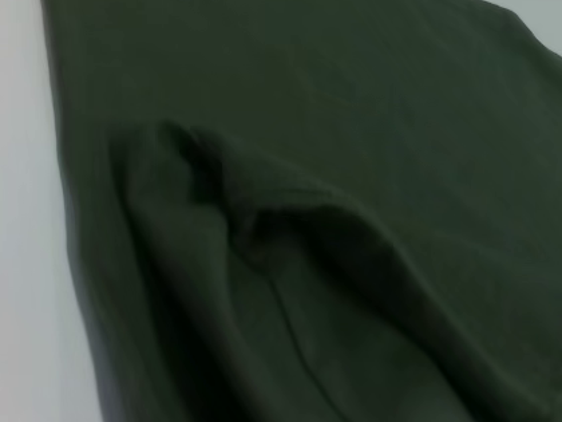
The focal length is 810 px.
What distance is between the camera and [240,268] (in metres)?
0.259

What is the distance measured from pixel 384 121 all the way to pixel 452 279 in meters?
0.088

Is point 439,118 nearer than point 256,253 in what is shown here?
No

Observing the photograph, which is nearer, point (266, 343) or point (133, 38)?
point (266, 343)

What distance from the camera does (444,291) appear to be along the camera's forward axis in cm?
33.2

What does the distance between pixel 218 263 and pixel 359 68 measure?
189 mm

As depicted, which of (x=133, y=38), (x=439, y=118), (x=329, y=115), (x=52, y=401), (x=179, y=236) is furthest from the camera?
(x=439, y=118)

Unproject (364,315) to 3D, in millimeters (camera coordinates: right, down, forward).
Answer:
(29, 37, 286)

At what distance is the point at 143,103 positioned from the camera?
28.0 centimetres

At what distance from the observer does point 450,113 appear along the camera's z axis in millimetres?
445

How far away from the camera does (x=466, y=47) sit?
1.709ft

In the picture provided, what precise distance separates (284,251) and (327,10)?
0.612ft

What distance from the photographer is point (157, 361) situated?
21.7 cm

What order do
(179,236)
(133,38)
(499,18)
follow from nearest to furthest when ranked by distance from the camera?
(179,236) < (133,38) < (499,18)

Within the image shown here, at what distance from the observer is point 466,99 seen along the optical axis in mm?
471

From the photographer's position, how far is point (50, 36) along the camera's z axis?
27.2 centimetres

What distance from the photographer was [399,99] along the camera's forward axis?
0.413m

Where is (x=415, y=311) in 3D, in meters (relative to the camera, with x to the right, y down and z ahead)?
(0.048, 0.036, 0.295)

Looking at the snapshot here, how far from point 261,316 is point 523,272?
0.180 m

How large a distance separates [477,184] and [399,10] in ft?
0.423

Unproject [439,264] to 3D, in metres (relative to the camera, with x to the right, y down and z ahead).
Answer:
(0.066, 0.022, 0.342)

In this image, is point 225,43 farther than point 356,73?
No

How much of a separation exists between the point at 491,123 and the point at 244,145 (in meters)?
0.233
